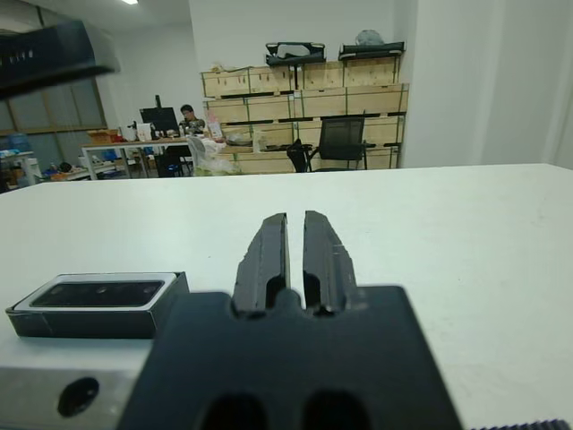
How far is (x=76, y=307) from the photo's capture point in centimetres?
17.0

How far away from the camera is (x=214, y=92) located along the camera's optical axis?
2777 millimetres

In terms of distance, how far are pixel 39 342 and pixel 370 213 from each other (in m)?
0.36

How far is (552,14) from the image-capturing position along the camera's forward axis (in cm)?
188.5

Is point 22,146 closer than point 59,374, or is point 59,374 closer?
point 59,374

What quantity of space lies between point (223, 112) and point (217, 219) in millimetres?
2822

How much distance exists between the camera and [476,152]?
2.35 meters

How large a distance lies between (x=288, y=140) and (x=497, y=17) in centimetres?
194.6

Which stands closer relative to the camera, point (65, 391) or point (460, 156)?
point (65, 391)

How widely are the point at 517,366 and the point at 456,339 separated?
0.03m

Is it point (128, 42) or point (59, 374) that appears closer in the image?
point (59, 374)

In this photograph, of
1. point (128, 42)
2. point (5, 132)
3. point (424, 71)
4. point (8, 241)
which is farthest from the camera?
point (128, 42)

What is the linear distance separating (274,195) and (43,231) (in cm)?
35.4

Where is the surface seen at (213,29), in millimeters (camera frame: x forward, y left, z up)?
(2684, 839, 2043)

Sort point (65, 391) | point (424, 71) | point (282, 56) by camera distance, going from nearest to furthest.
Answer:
1. point (65, 391)
2. point (424, 71)
3. point (282, 56)

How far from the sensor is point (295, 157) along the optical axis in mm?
2362

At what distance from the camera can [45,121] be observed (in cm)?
381.0

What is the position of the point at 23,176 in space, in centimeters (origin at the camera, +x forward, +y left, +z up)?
(317.8, 335.1, 65.1)

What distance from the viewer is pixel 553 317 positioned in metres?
0.17

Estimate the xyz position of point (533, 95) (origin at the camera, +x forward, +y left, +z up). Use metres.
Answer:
(2.120, -1.944, 1.102)

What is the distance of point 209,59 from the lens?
2790mm

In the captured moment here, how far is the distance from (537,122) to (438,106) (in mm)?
845

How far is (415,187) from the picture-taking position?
49.0cm
